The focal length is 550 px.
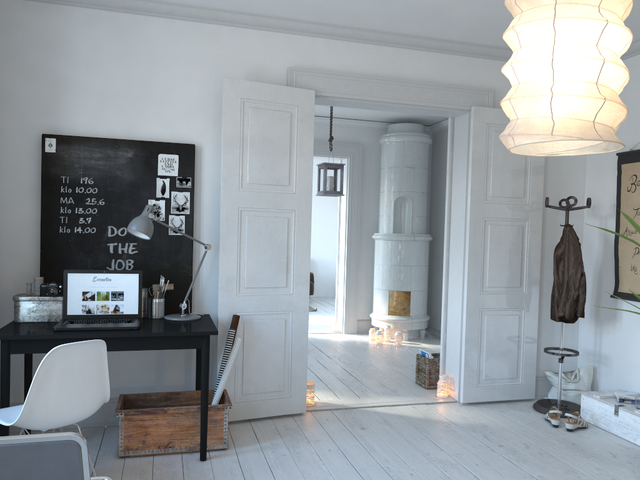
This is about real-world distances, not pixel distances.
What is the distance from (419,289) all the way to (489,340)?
101 inches

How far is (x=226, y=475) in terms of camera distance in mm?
3006

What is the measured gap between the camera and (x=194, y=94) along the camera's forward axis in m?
3.81

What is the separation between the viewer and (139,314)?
11.1 feet

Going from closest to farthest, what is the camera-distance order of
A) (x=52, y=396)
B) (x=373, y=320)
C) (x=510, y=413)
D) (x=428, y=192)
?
1. (x=52, y=396)
2. (x=510, y=413)
3. (x=373, y=320)
4. (x=428, y=192)

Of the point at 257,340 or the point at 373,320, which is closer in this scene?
the point at 257,340

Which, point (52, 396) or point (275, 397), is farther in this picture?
point (275, 397)

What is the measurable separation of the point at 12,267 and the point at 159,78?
1.56 m

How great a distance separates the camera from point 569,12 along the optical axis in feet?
4.67

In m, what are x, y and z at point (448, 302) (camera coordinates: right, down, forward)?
(1.08, 0.44, 4.67)

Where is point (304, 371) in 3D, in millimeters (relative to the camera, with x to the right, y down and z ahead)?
(-111, 880, 4016)

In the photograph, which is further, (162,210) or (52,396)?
(162,210)

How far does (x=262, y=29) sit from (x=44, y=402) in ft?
9.15

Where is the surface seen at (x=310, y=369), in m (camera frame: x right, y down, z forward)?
(-0.09, 1.16, 5.41)

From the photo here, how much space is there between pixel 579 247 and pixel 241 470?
114 inches

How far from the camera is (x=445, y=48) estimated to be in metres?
4.24

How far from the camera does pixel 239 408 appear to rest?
3.82 meters

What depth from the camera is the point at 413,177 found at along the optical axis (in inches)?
273

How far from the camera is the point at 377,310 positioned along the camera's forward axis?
7.10m

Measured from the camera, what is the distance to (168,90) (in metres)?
3.76

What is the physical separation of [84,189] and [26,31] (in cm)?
105

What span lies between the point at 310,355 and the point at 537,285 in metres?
2.52

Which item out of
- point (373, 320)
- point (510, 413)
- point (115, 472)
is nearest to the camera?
point (115, 472)
